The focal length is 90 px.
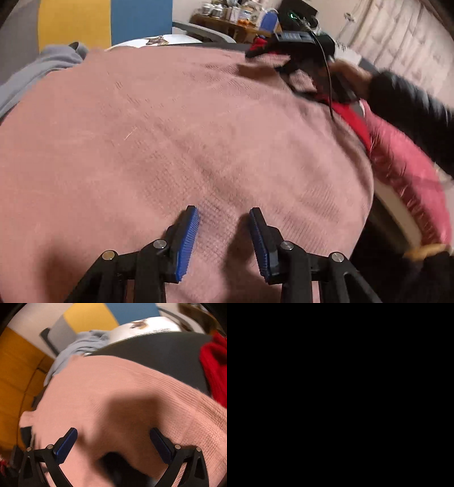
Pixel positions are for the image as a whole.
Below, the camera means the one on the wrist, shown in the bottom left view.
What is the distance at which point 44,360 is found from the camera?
1035 millimetres

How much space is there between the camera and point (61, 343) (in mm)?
728

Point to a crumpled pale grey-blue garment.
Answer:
(79, 348)

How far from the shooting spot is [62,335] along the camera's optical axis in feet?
2.08

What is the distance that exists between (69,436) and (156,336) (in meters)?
0.33

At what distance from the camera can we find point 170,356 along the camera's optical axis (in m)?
0.14

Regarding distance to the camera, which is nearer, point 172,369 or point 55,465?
point 55,465

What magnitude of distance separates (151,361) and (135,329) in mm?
417

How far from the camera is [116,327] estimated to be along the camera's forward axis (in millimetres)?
538

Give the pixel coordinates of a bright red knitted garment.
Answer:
[212,366]

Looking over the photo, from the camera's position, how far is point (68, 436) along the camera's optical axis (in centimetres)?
8.6

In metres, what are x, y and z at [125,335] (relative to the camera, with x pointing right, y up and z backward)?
(0.077, 0.414, -0.423)

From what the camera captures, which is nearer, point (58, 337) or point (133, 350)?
point (133, 350)

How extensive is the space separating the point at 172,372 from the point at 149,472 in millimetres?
172

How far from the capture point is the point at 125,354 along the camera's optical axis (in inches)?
8.58

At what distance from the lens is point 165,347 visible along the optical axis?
15.6cm

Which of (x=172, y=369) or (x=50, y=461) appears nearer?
(x=50, y=461)

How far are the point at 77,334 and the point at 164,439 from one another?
100.0 centimetres

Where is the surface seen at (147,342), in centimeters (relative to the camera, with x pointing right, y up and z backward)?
(9.9, 17.0, -19.4)
